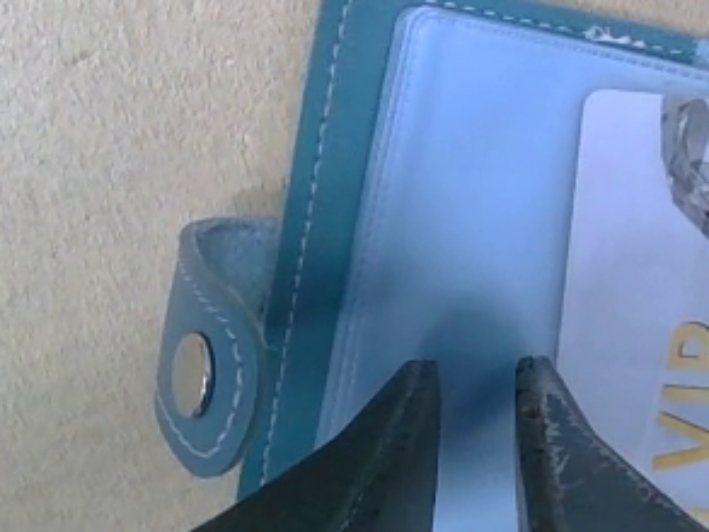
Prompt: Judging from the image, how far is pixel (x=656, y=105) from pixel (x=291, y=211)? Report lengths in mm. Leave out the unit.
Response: 57

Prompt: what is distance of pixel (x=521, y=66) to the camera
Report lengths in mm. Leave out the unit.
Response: 138

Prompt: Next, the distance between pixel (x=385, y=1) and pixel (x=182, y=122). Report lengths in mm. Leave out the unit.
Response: 35

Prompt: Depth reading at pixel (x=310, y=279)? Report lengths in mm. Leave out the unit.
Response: 145

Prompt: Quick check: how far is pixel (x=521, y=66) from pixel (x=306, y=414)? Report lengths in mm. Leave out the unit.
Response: 63

